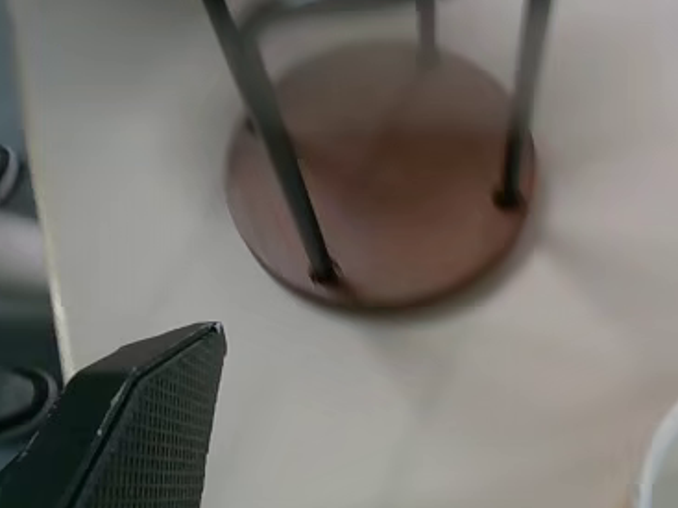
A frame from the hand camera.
I'm checking: the holder at [381, 174] further than 0.4 metres from the camera? Write 1 for yes and 0 for no.
0
I'm checking: the spot at [348, 379] further than 0.096 metres from the camera? Write 1 for yes and 0 for no.
1
I'm checking: the spot at [571, 246] further than 0.3 metres from the camera? Write 1 for yes and 0 for no.
0
I'm checking: the spot at [483, 314] further than 0.5 metres from the camera? Write 1 for yes and 0 for no.
0
I'm checking: the spot at [152, 355] further than 0.049 metres from the camera? Write 1 for yes and 0 for no.
1
I'm checking: the spot at [595, 505] further than 0.1 metres from the camera? Write 1 for yes and 0 for no.
1
